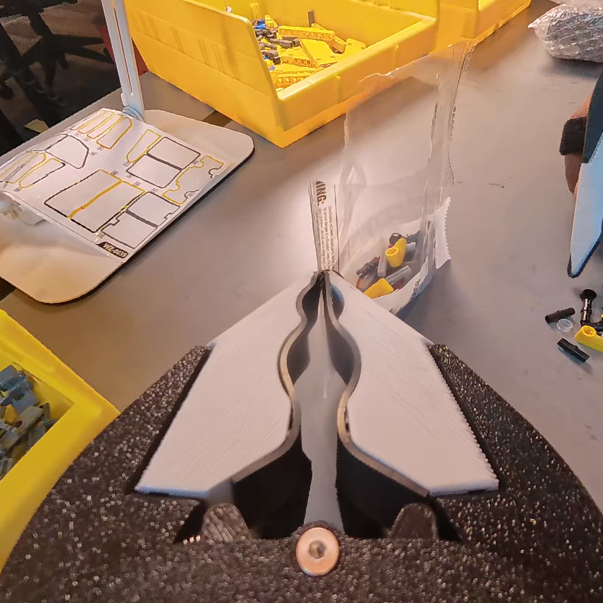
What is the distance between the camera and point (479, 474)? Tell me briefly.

Estimated at 6.3 centimetres.

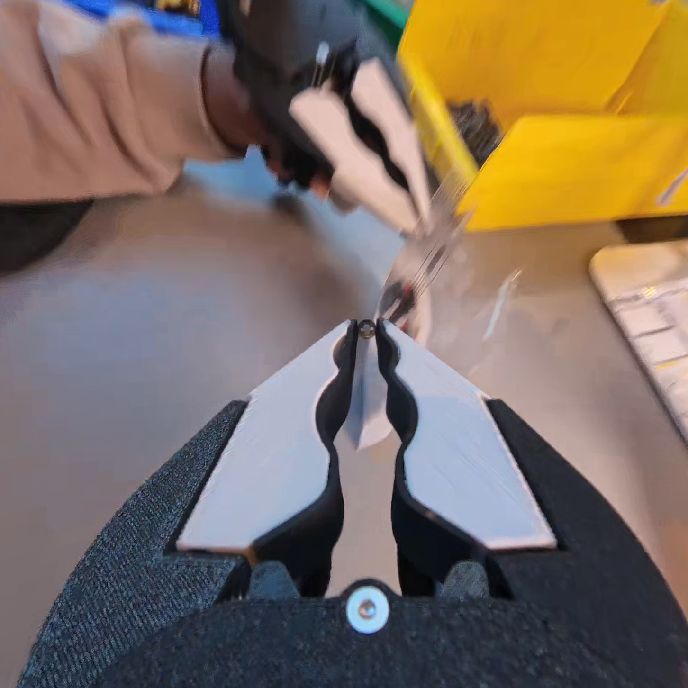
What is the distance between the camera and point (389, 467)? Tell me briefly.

Estimated at 22.8 centimetres.

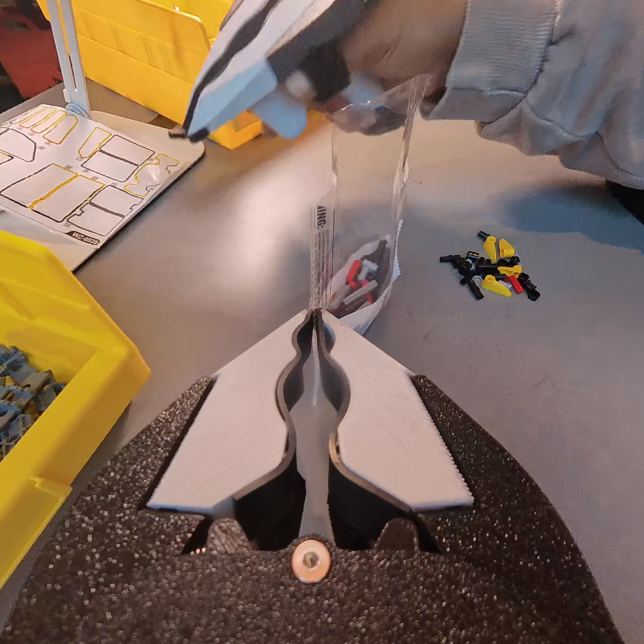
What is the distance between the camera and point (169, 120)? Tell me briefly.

Estimated at 39.3 centimetres.

